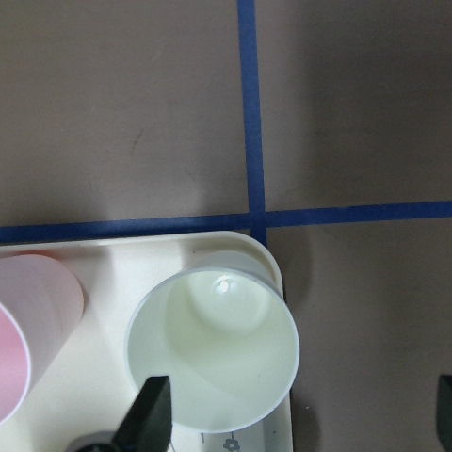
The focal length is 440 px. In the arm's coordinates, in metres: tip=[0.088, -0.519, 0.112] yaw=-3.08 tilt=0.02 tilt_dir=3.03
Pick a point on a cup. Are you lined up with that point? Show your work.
Cup: at (25, 297)
Where the gripper would land: (300, 344)
Gap right in the picture ≈ -0.128 m
Gap up in the picture ≈ 0.023 m
Picture right, in the arm's axes = (cos(yaw), sin(yaw)) = (cos(-3.08), sin(-3.08)) = (-0.998, -0.062)
Picture up, in the arm's axes = (-sin(yaw), cos(yaw)) = (0.062, -0.998)
Move = gap right × picture right + gap up × picture up = -0.128 × (-0.998, -0.062) + 0.023 × (0.062, -0.998) = (0.129, -0.015) m
New position = tip + move = (0.088, -0.519) + (0.129, -0.015) = (0.217, -0.534) m
Distance to move = √(0.129² + (-0.015)²) = 0.130 m
Lined up (within 0.02 m)? 0.130 ≥ 0.02, so no
